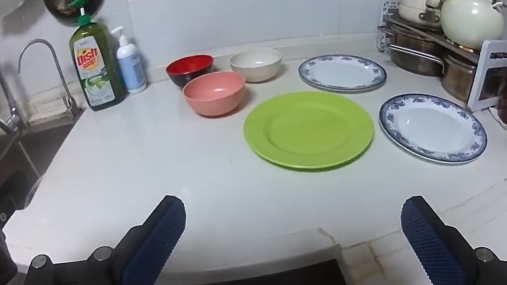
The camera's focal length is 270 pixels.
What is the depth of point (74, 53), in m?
0.461
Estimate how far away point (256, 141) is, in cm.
41.7
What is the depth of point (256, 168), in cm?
38.6
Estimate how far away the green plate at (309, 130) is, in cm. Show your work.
Physical size: about 21.5 cm
Edge pixels: (244, 130), (373, 130)
Size in the image = 373 - 244 = 129 px
Depth = focal length * physical size / size in the image = 270 * 21.5 / 129 = 45.0 cm
